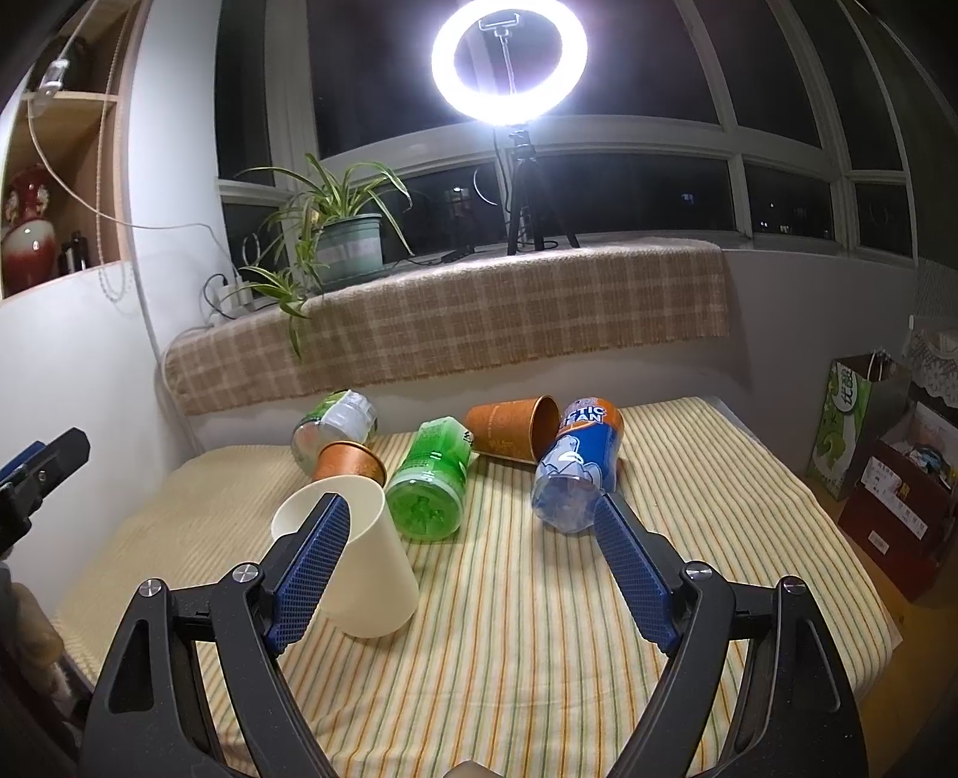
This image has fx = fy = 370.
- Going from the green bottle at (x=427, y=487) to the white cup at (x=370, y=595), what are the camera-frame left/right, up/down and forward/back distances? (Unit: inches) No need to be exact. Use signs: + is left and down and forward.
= (1, 2, -3)
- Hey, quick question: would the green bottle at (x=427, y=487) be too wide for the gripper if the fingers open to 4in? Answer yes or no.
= no
